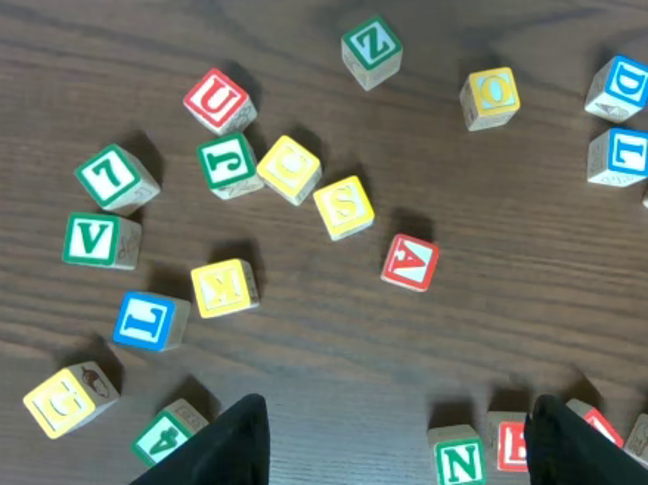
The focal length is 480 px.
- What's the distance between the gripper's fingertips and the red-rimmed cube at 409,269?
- My estimate: 8.0 in.
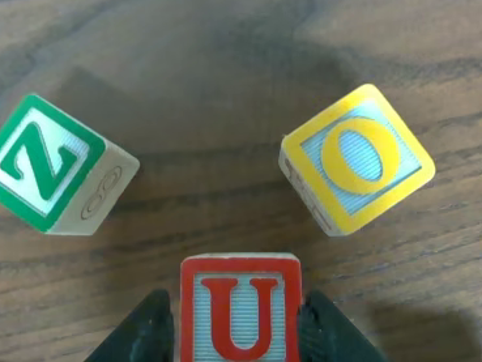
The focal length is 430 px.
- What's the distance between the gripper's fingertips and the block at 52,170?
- My estimate: 2.4 in.
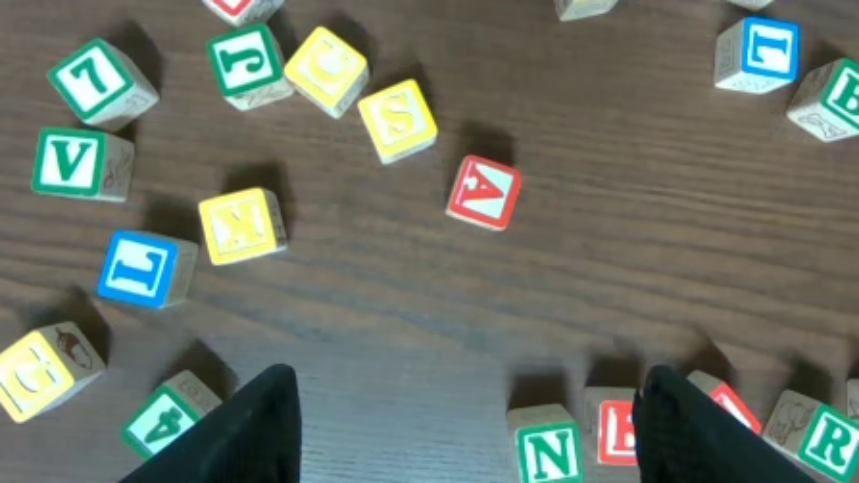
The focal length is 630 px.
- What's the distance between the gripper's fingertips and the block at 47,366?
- My estimate: 10.3 in.
